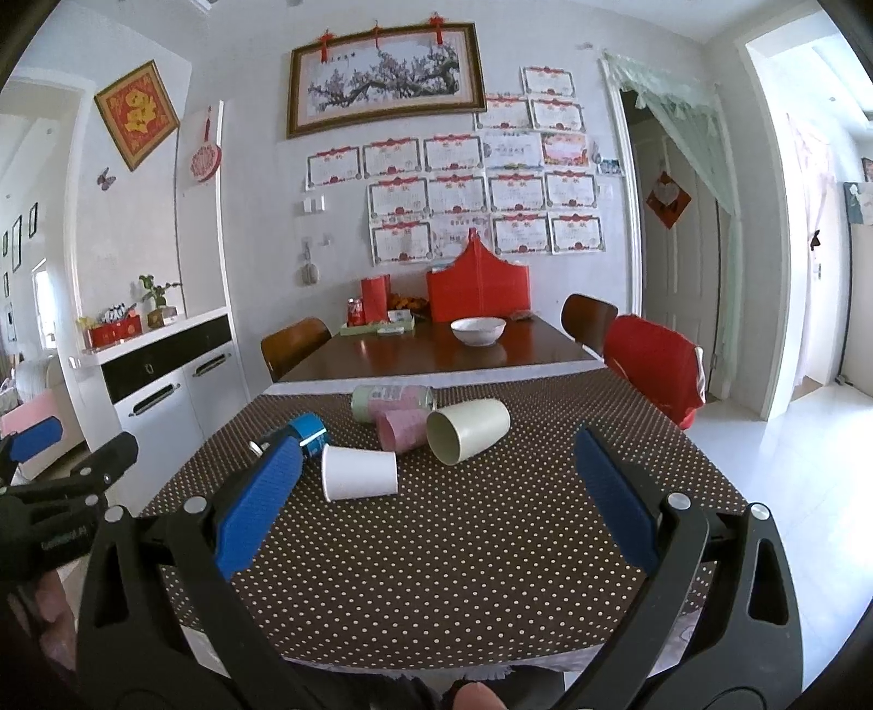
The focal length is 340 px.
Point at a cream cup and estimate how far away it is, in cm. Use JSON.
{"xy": [467, 429], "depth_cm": 41.9}
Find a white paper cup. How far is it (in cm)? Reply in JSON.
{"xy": [358, 471], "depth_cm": 36.0}
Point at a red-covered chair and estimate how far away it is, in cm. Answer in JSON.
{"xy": [652, 369], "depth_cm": 68.0}
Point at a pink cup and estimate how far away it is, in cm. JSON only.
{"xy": [404, 429], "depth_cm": 45.7}
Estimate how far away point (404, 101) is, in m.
1.301
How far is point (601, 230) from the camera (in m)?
1.447
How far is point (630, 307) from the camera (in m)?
1.537
